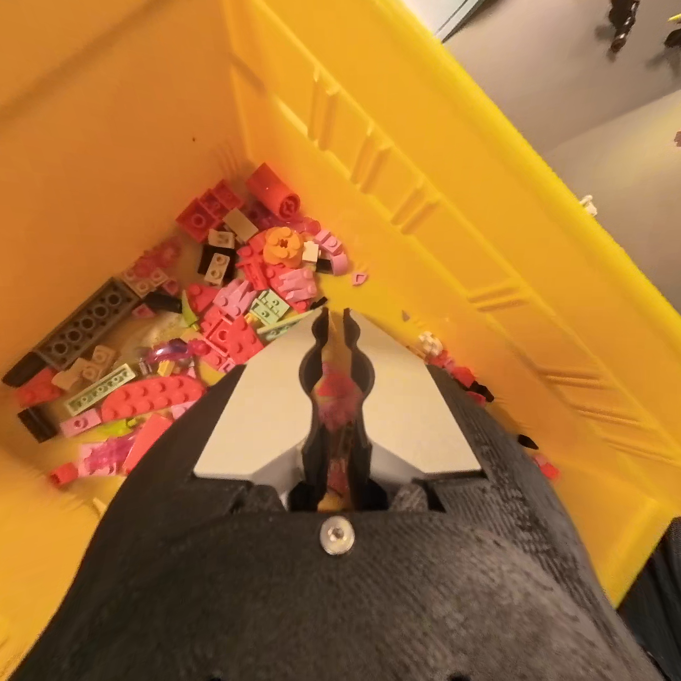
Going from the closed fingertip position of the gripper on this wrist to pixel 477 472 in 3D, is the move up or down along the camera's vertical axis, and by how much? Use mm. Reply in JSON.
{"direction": "down", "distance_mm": 45}

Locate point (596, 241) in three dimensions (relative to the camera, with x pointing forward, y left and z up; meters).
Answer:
(0.074, -0.066, 0.025)

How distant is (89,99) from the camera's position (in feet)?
0.27

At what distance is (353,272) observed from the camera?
16.4cm

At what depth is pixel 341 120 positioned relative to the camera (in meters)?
0.10

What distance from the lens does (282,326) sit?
0.497 feet

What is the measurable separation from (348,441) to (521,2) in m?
0.31

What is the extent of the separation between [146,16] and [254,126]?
0.05m

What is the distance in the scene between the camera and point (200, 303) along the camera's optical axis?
0.15 m

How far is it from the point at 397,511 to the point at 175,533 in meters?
0.04

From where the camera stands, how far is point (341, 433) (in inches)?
6.24

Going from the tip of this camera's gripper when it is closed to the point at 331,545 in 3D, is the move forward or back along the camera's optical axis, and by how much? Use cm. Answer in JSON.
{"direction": "back", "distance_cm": 10.3}

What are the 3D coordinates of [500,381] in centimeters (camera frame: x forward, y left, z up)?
(15.5, -8.7, -2.2)

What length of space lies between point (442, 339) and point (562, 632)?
5.19 inches

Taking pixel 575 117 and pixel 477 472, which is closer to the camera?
pixel 477 472

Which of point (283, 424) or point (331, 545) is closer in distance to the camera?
point (331, 545)

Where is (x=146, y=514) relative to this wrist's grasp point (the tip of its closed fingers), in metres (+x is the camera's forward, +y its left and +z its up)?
(-0.096, 0.038, -0.049)

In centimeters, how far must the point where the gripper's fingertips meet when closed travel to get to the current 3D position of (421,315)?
4.5

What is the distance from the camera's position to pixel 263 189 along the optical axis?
0.14m

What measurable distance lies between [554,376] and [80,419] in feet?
0.70

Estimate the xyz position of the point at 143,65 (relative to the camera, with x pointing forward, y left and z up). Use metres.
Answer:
(0.087, 0.060, 0.084)

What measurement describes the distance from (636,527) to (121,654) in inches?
8.03

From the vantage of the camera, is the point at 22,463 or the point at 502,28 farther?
the point at 502,28

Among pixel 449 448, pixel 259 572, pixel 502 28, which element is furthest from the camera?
pixel 502 28

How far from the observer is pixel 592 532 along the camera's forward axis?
148mm

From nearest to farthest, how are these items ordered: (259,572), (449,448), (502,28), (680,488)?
1. (259,572)
2. (449,448)
3. (680,488)
4. (502,28)

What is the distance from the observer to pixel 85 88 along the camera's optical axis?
81mm
